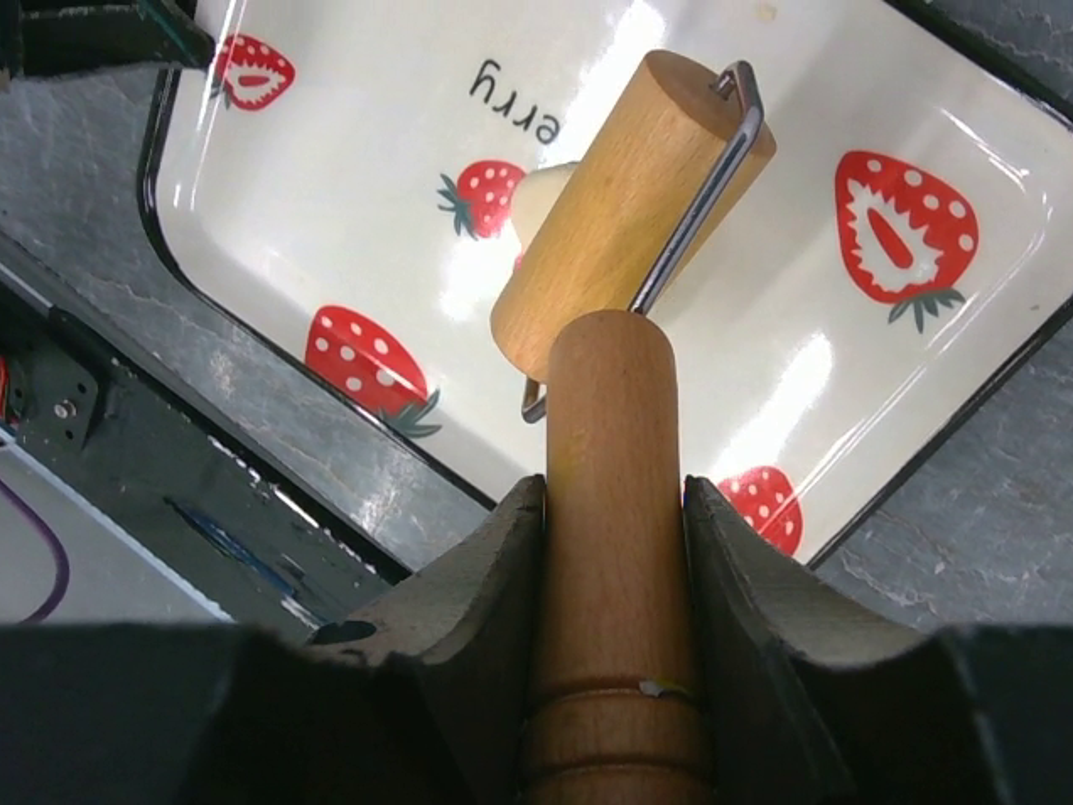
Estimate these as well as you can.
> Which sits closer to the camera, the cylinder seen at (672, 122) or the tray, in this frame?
cylinder
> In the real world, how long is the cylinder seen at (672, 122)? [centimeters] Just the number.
9.7
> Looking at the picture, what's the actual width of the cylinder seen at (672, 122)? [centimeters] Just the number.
3.0
